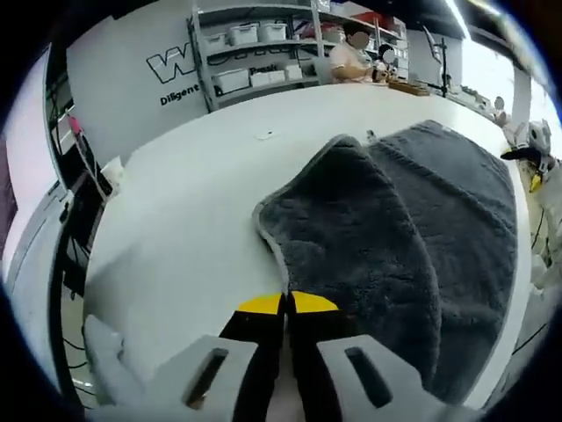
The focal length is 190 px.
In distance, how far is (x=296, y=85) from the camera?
7.549ft

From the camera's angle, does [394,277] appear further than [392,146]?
No

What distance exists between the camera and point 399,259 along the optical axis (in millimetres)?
143

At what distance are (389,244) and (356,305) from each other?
0.07m

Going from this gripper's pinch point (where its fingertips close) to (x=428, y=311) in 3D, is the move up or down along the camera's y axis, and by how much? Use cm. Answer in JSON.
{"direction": "down", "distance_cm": 3.0}

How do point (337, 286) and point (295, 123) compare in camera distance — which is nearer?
point (337, 286)

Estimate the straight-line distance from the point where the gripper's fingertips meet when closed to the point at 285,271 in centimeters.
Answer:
2.2

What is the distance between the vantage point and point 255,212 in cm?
20.7

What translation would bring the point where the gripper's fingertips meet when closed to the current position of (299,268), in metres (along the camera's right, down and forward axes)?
(0.015, -0.003, 0.025)

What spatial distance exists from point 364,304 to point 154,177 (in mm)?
465

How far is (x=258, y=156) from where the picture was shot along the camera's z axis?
326mm

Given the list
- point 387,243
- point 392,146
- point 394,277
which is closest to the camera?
point 394,277

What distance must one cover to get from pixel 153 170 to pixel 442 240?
584 mm

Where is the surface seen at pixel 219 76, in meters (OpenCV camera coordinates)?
(-0.752, -1.539, 1.629)

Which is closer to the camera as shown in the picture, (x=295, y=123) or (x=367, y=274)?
(x=367, y=274)

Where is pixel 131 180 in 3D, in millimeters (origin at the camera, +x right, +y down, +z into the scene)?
(-435, -87, 390)

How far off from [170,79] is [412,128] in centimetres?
257.9

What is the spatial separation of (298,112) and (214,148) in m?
0.27

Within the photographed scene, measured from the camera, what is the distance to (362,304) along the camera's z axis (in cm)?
12.2

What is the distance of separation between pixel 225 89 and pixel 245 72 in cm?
33.3

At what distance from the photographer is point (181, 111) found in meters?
1.89

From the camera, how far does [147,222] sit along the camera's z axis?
0.24 m

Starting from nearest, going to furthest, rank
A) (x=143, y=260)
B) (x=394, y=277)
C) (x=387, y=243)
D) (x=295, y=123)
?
(x=394, y=277) → (x=387, y=243) → (x=143, y=260) → (x=295, y=123)

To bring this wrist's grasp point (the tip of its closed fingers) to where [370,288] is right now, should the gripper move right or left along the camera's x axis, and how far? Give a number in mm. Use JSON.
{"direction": "right", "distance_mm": 71}

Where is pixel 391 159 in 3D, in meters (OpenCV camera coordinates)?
(0.174, -0.085, 0.261)

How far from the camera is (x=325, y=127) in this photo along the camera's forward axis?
390 millimetres

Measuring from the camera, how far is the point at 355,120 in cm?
41.1
